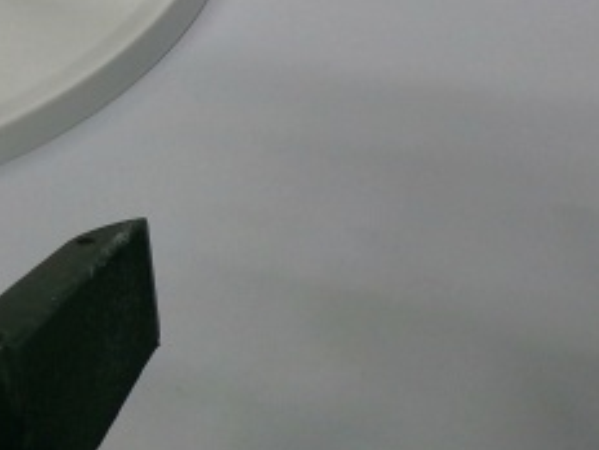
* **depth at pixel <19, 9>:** 18.4 centimeters
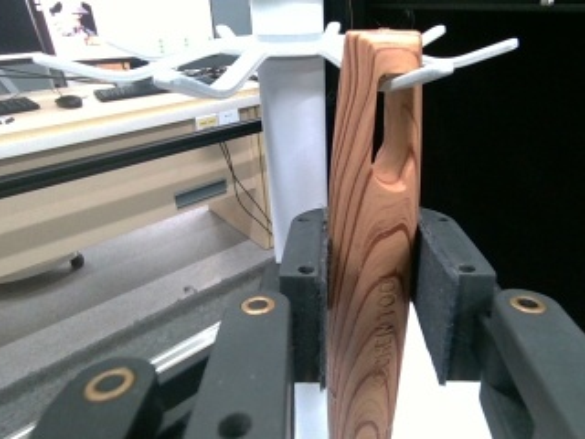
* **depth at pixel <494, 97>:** 103.1 centimeters
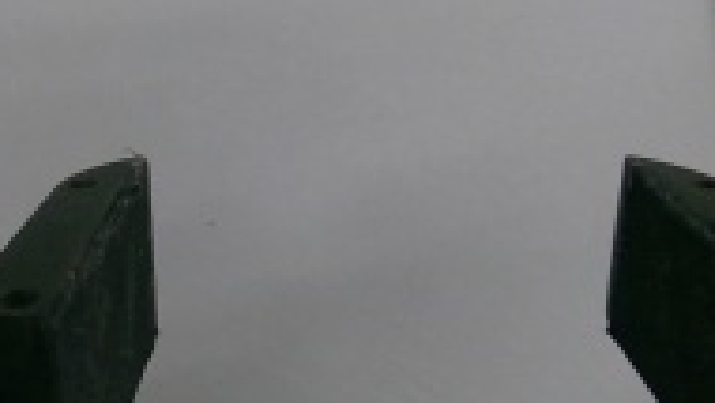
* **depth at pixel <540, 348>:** 15.4 centimeters
